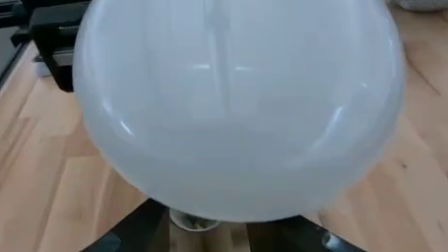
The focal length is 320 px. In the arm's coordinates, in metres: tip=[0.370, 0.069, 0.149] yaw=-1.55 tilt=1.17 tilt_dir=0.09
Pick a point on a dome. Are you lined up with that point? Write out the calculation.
Dome: pixel (241, 85)
Going straight down, the gripper lands at: (209, 201)
Gap right in the image ~ 0.011 m
Gap up in the image ~ -0.004 m
Image right, in the arm's axes = (cos(yaw), sin(yaw)) = (cos(-1.55), sin(-1.55)) = (0.021, -1.000)
Image up, in the arm's axes = (-sin(yaw), cos(yaw)) = (1.000, 0.021)
Move = gap right * image right + gap up * image up = 0.011 * (0.021, -1.000) + (-0.004) * (1.000, 0.021) = (-0.004, -0.011) m
Target = tip + move = (0.370, 0.069) + (-0.004, -0.011) = (0.366, 0.058) m
Length of the move = sqrt((-0.004)**2 + (-0.011)**2) = 0.012 m
Lined up (within 0.02 m)? 0.012 < 0.02, so yes
